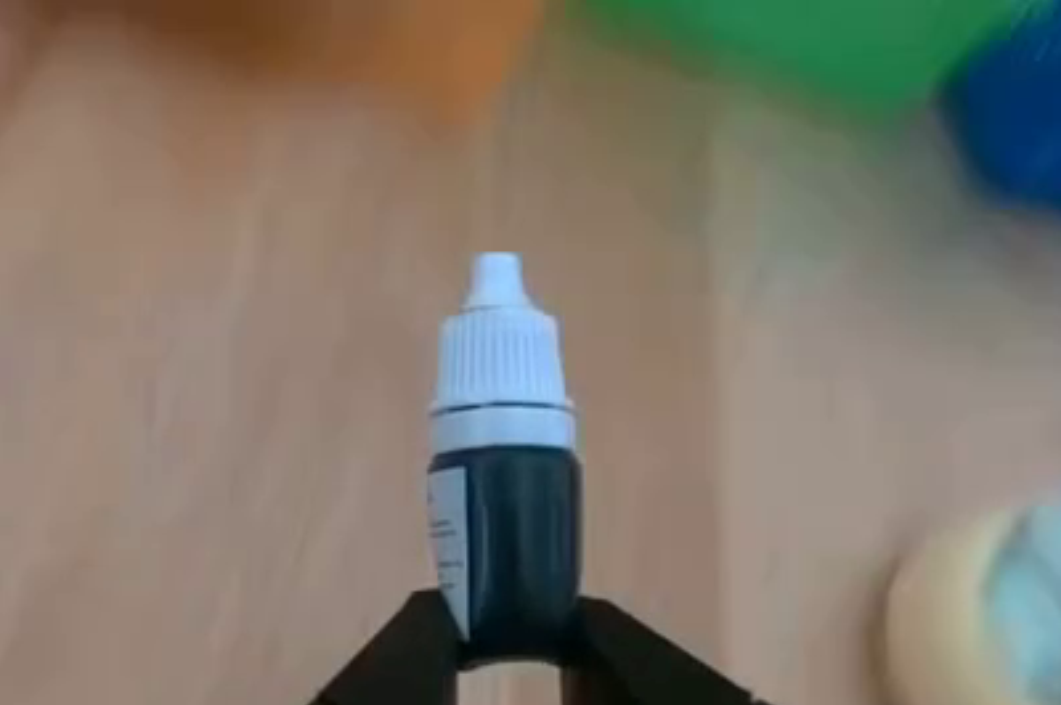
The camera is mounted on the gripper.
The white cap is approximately 1.5 cm in width.
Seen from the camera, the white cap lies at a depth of 10.4 cm.
